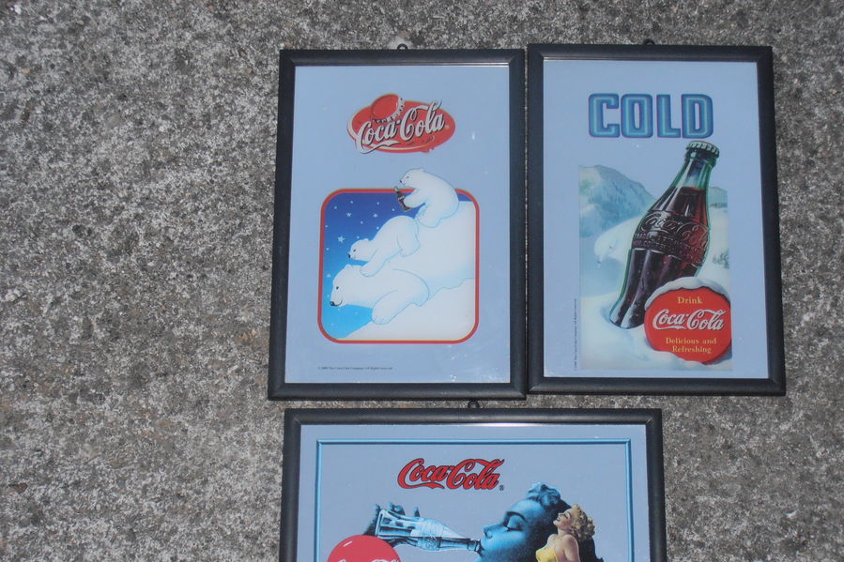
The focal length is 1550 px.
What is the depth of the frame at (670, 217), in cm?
135.1
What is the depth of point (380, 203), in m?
1.34
